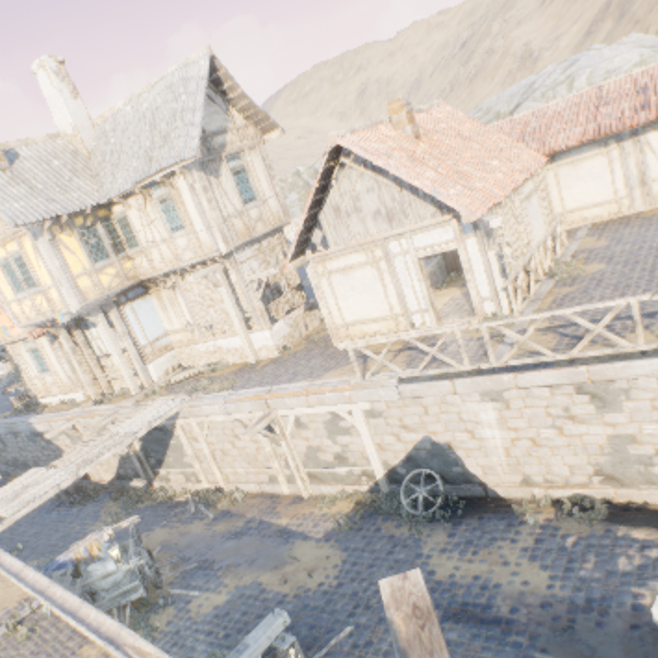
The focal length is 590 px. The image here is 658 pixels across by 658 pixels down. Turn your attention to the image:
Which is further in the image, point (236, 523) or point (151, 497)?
point (151, 497)

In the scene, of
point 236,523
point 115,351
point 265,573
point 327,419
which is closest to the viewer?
point 265,573

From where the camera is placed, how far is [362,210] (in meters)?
17.2

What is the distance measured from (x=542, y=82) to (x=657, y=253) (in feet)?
76.9

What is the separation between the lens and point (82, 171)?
72.1 ft

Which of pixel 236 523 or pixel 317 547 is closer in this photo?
pixel 317 547

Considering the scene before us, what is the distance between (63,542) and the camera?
20254 millimetres

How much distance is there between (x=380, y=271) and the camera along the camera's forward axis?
17.7m

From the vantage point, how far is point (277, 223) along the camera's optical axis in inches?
878

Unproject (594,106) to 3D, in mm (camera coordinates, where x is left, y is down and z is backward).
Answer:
(-9629, -7992, -23050)

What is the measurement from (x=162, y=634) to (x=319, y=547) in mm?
4358

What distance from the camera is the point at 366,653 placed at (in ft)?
36.0

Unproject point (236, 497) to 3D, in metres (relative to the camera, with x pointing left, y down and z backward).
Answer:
(3.06, 5.57, -18.85)

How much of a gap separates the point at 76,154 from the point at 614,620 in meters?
22.3

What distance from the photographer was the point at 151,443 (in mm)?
20937

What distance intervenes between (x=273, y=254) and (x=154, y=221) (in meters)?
4.33

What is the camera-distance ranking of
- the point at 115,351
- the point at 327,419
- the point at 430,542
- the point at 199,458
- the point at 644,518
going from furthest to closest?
the point at 115,351 → the point at 199,458 → the point at 327,419 → the point at 430,542 → the point at 644,518

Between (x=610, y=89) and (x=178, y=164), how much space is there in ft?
52.9

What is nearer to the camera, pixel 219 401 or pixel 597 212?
pixel 219 401

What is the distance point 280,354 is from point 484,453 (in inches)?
358

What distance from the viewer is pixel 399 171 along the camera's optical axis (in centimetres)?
1537

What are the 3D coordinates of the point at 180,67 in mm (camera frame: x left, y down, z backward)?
(4943, -8511, -20304)

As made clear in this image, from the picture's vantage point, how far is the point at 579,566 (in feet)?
37.4
